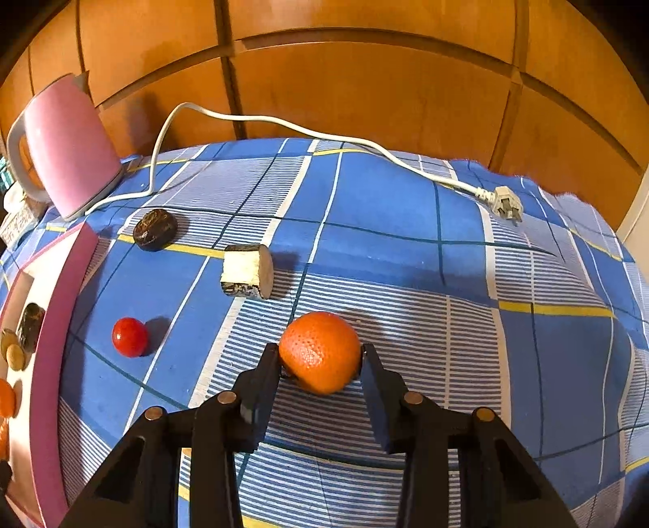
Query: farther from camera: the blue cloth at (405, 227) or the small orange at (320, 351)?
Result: blue cloth
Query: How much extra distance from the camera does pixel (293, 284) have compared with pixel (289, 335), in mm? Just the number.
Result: 55
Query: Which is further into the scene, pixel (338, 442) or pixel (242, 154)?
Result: pixel (242, 154)
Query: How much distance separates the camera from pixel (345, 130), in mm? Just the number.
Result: 294
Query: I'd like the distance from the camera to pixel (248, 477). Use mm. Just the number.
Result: 91
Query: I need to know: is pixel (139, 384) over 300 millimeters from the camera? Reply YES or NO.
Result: NO
